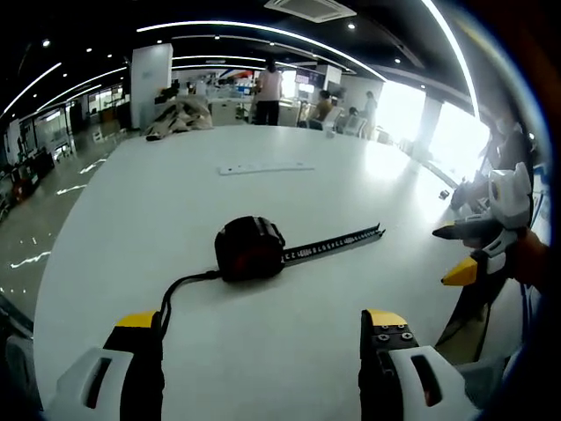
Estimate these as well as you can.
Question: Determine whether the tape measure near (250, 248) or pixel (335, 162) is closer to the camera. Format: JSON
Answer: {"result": "tape measure near (250, 248)"}

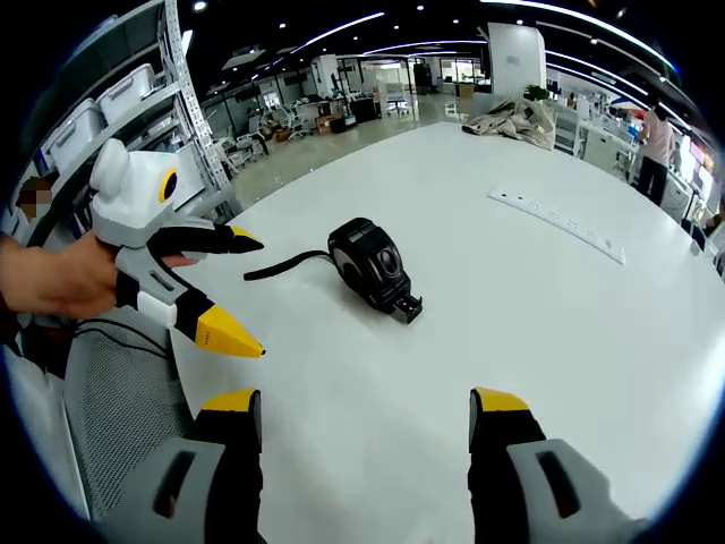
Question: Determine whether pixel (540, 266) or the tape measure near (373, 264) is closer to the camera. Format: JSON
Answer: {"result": "tape measure near (373, 264)"}

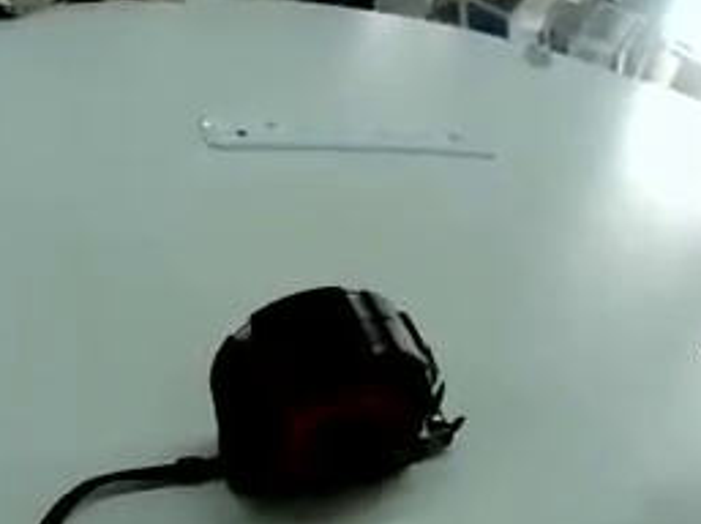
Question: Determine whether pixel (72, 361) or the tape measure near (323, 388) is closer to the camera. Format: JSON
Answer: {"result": "tape measure near (323, 388)"}

